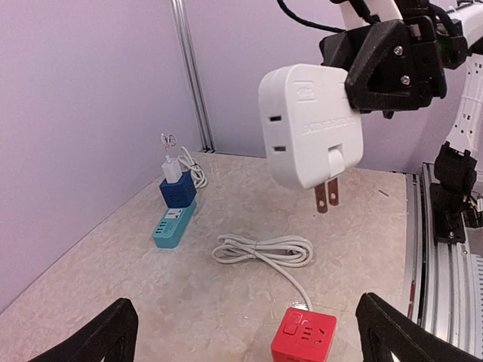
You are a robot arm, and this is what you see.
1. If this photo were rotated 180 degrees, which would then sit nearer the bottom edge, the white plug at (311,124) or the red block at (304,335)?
the white plug
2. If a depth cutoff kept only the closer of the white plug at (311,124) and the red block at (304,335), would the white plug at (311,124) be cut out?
no
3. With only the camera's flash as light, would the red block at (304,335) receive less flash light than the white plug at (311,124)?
yes
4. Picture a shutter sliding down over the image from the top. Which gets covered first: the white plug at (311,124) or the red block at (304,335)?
the white plug
